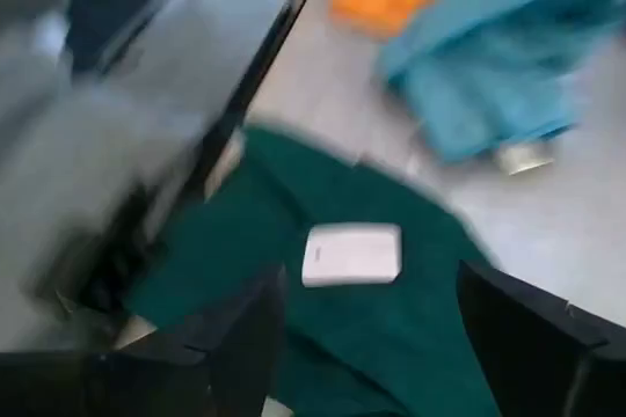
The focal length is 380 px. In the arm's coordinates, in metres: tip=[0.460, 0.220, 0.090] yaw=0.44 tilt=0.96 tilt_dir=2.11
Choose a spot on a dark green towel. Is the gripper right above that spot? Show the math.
Dark green towel: pixel (380, 359)
Where the gripper would land: (384, 336)
Gap right in the picture ≈ -0.002 m
Gap up in the picture ≈ -0.010 m
Picture right, in the arm's axes = (cos(yaw), sin(yaw)) = (cos(0.44), sin(0.44)) = (0.905, 0.426)
Picture up, in the arm's axes = (-sin(yaw), cos(yaw)) = (-0.426, 0.905)
Move = gap right * picture right + gap up * picture up = -0.002 * (0.905, 0.426) + (-0.010) * (-0.426, 0.905) = (0.002, -0.010) m
Target = tip + move = (0.460, 0.220) + (0.002, -0.010) = (0.462, 0.210) m
Length of the move = sqrt(0.002^2 + (-0.010)^2) = 0.010 m
Lined up (within 0.02 m)? 0.010 < 0.02, so yes
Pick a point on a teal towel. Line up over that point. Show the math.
Teal towel: pixel (475, 63)
Where the gripper would land: (384, 336)
Gap right in the picture ≈ 0.067 m
Gap up in the picture ≈ 0.154 m
Picture right, in the arm's axes = (cos(yaw), sin(yaw)) = (cos(0.44), sin(0.44)) = (0.905, 0.426)
Picture up, in the arm's axes = (-sin(yaw), cos(yaw)) = (-0.426, 0.905)
Move = gap right * picture right + gap up * picture up = 0.067 * (0.905, 0.426) + 0.154 * (-0.426, 0.905) = (-0.005, 0.168) m
Target = tip + move = (0.460, 0.220) + (-0.005, 0.168) = (0.455, 0.388) m
Length of the move = sqrt((-0.005)^2 + 0.168^2) = 0.168 m
Lined up before the move (within 0.02 m)? 0.168 >= 0.02, so no
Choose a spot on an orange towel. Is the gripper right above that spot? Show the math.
Orange towel: pixel (383, 17)
Where the gripper would land: (384, 336)
Gap right in the picture ≈ 0.017 m
Gap up in the picture ≈ 0.265 m
Picture right, in the arm's axes = (cos(yaw), sin(yaw)) = (cos(0.44), sin(0.44)) = (0.905, 0.426)
Picture up, in the arm's axes = (-sin(yaw), cos(yaw)) = (-0.426, 0.905)
Move = gap right * picture right + gap up * picture up = 0.017 * (0.905, 0.426) + 0.265 * (-0.426, 0.905) = (-0.098, 0.247) m
Target = tip + move = (0.460, 0.220) + (-0.098, 0.247) = (0.362, 0.467) m
Length of the move = sqrt((-0.098)^2 + 0.247^2) = 0.266 m
Lined up (within 0.02 m)? 0.266 >= 0.02, so no
